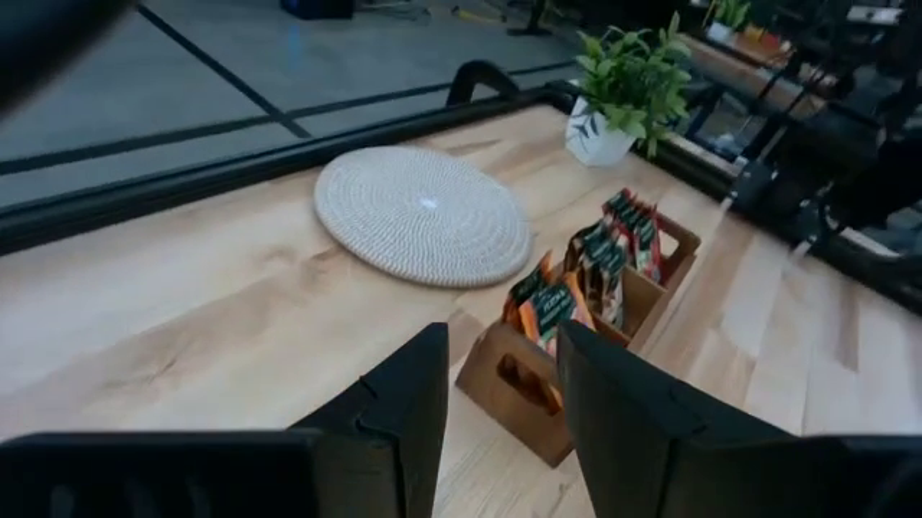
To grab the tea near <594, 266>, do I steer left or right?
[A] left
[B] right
B
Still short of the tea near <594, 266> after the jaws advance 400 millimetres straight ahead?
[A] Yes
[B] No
B
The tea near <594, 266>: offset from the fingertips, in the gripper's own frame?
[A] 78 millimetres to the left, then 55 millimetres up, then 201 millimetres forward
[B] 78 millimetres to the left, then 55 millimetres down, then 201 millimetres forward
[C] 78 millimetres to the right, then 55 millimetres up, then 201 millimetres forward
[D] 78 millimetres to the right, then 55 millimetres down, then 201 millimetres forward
D
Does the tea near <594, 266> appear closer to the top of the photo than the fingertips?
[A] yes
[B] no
A
